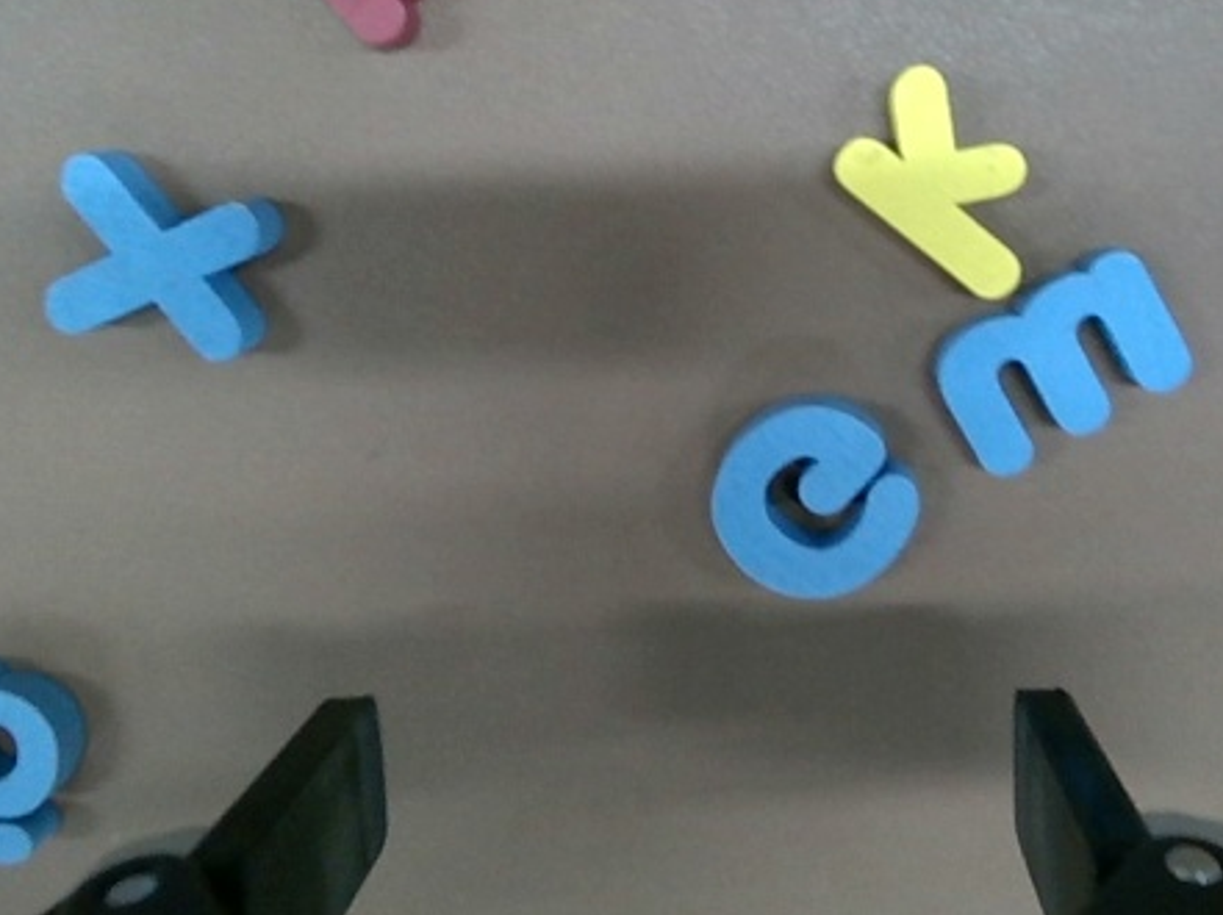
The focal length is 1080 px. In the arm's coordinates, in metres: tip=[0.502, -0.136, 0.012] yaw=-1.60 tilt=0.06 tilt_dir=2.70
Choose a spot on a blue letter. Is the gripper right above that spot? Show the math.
Blue letter: pixel (825, 439)
Going straight down, the gripper lands at: (710, 650)
Error right in the image ≈ 0.019 m
Error up in the image ≈ 0.040 m
Image right, in the arm's axes = (cos(yaw), sin(yaw)) = (cos(-1.60), sin(-1.60)) = (-0.029, -1.000)
Image up, in the arm's axes = (-sin(yaw), cos(yaw)) = (1.000, -0.029)
Move = error right × image right + error up × image up = 0.019 × (-0.029, -1.000) + 0.040 × (1.000, -0.029) = (0.039, -0.020) m
New position = tip + move = (0.502, -0.136) + (0.039, -0.020) = (0.541, -0.156) m
Length of the move = √(0.039² + (-0.020)²) = 0.044 m
Lined up (within 0.02 m)? 0.044 ≥ 0.02, so no
